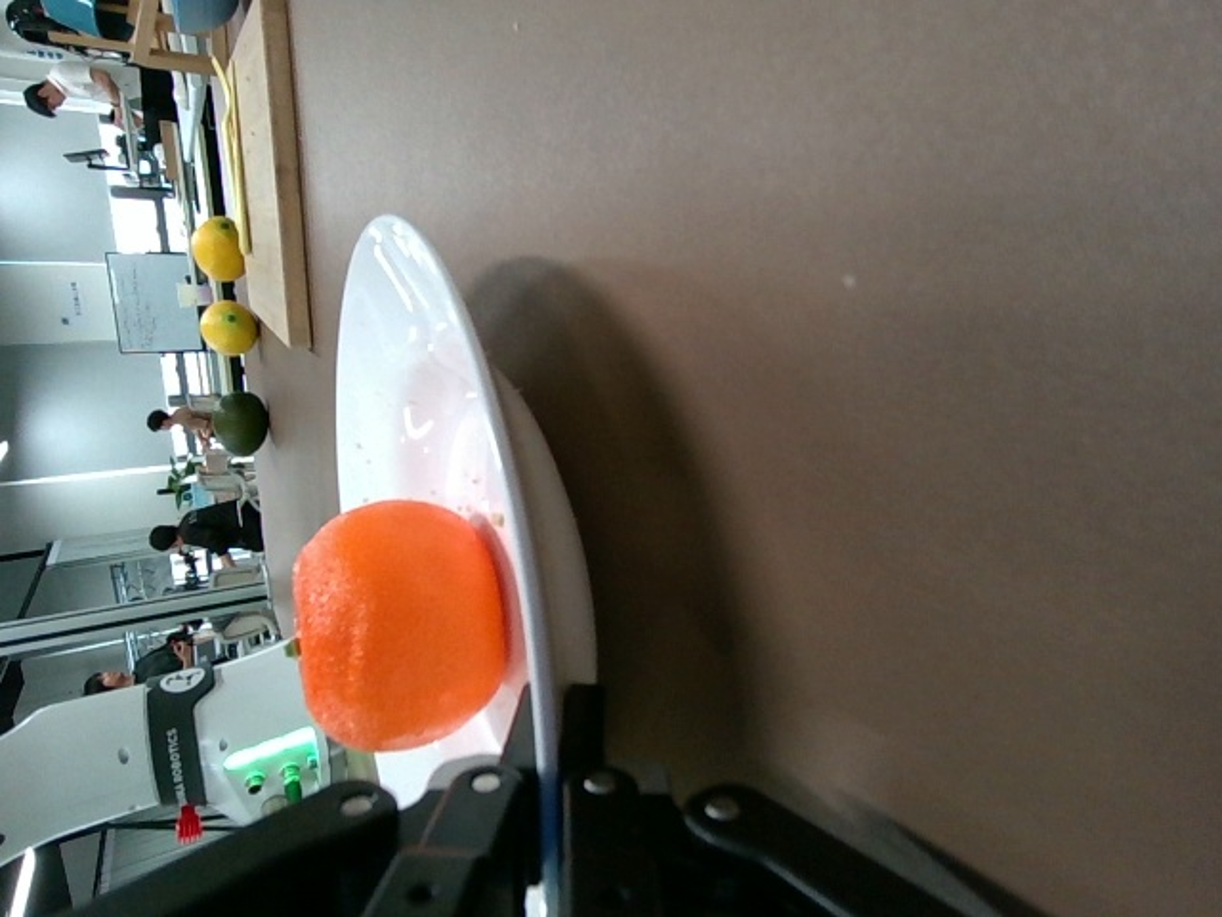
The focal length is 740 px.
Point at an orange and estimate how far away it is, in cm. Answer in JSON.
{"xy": [396, 591], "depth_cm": 18.8}
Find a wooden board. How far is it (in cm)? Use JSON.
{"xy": [260, 65], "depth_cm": 50.9}
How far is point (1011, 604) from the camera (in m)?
0.09
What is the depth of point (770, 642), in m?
0.13
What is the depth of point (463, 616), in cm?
19.3
